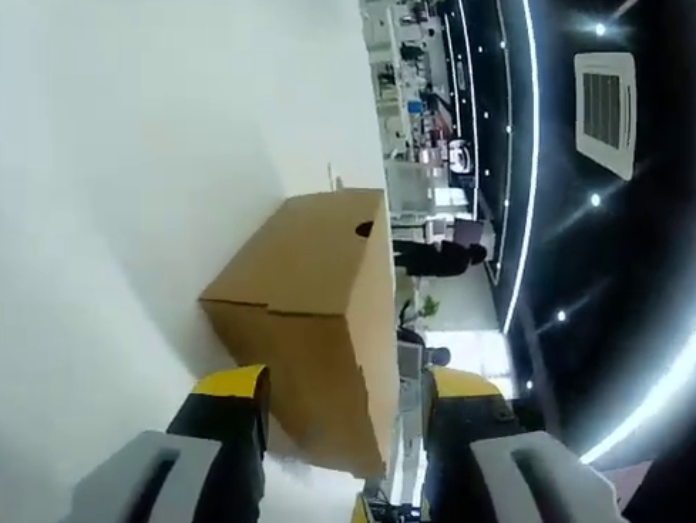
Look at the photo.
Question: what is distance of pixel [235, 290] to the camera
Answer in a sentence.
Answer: I'd estimate 0.17 m.

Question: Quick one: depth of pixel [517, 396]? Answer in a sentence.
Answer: It's roughly 4.29 m from the lens.

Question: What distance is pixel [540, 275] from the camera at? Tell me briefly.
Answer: About 3.85 m.

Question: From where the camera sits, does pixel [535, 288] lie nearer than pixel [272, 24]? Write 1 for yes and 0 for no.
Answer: 0

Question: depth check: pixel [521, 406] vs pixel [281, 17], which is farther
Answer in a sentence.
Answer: I think pixel [521, 406].

